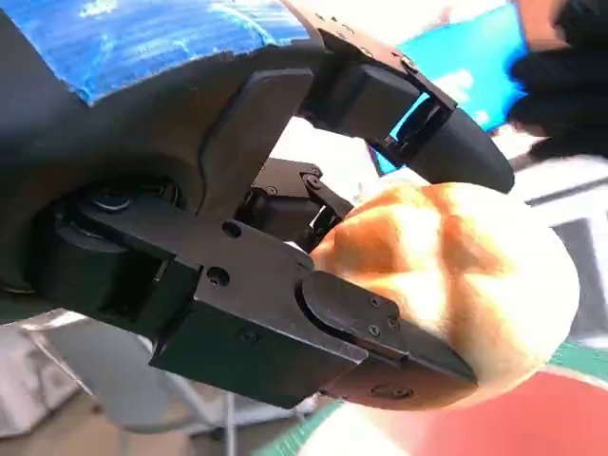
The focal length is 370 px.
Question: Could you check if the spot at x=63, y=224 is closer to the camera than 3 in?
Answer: yes

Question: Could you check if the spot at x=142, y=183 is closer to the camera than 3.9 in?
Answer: yes

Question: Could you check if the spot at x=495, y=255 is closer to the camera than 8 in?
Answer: yes

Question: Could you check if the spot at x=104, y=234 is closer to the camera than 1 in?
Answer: no

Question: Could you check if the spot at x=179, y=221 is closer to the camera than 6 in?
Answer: yes

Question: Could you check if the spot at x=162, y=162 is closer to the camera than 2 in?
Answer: no

